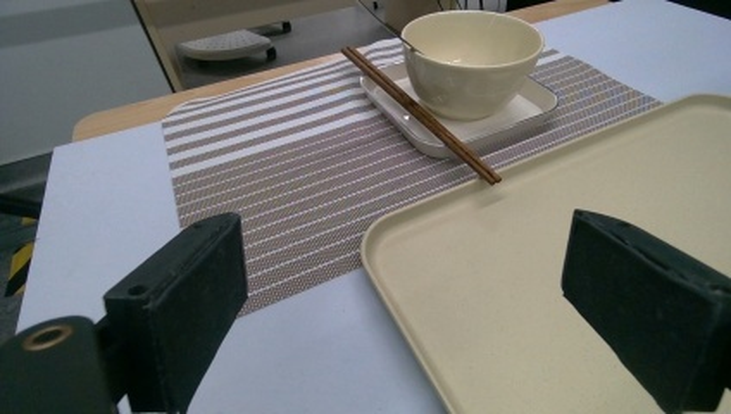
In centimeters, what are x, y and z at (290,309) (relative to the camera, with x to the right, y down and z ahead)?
(-4.5, 6.1, 22.3)

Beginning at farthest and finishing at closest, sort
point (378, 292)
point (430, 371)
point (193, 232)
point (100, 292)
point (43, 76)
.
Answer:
1. point (43, 76)
2. point (100, 292)
3. point (378, 292)
4. point (430, 371)
5. point (193, 232)

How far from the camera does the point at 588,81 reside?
39.5 cm

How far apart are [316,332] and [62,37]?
51.99 inches

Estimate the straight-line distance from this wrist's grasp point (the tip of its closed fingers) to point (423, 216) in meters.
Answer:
0.154

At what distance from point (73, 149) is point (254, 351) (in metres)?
0.287

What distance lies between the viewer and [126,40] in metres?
1.148

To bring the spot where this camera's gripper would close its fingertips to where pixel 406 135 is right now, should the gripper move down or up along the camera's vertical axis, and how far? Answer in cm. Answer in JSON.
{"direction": "up", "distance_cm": 7.0}

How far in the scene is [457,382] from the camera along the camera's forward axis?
0.189m

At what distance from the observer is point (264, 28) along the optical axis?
2.056m

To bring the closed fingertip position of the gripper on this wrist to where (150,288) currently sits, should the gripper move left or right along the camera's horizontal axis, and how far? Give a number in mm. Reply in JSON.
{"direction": "left", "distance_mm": 46}

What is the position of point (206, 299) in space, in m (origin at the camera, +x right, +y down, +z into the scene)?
(-0.033, 0.019, 0.076)

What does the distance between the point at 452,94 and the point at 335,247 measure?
161 millimetres

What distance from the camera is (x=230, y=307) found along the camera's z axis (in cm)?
8.6

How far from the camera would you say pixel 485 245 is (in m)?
0.246

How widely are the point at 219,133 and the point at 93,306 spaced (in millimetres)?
183

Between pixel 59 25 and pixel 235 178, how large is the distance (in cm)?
116.6

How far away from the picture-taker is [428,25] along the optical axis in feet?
1.167

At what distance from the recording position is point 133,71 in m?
1.209

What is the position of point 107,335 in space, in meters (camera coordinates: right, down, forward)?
(-0.043, 0.021, 0.062)

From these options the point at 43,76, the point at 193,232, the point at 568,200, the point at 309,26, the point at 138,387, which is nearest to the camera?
the point at 138,387

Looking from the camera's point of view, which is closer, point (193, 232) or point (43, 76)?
point (193, 232)

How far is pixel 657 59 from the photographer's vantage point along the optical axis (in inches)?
16.69

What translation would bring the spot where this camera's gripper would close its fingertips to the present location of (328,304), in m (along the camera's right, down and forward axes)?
(-0.032, 0.051, 0.111)

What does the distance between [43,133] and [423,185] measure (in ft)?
4.626

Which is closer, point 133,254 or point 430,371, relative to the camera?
point 430,371

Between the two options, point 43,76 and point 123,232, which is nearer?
point 123,232
